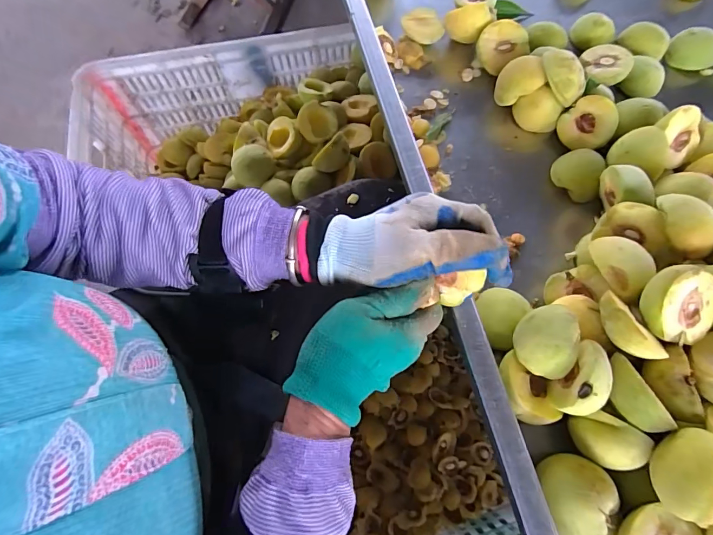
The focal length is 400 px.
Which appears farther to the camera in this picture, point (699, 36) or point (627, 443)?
point (699, 36)

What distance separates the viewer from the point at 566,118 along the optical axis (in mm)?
411

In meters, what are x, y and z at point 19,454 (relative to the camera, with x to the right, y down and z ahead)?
(-0.141, 0.079, 0.176)

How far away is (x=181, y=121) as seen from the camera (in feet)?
2.46

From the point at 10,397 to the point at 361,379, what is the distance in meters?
0.17

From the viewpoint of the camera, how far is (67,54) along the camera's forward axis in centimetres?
107.1

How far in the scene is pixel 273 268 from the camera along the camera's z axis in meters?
0.28

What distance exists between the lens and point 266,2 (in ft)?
3.31

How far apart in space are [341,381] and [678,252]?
11.37 inches

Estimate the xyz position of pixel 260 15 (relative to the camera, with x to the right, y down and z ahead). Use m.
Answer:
(-0.249, -0.665, 1.049)

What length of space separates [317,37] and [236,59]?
135 millimetres

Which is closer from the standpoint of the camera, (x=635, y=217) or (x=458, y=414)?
(x=635, y=217)

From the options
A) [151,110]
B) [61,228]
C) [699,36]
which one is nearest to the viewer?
[61,228]

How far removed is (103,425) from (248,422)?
0.607ft

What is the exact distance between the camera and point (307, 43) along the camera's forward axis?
2.106 ft

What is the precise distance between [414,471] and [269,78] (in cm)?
67.4

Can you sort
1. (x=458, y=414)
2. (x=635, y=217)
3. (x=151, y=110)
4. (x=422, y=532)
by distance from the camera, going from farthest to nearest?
1. (x=151, y=110)
2. (x=458, y=414)
3. (x=422, y=532)
4. (x=635, y=217)

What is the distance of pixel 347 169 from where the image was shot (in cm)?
51.9

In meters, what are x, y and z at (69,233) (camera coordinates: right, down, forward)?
(-0.186, -0.022, 0.268)

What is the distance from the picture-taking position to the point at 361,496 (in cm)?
56.3

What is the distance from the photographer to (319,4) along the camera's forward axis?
1.10 m

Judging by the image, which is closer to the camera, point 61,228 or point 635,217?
point 61,228

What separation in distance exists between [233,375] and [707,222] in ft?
1.36
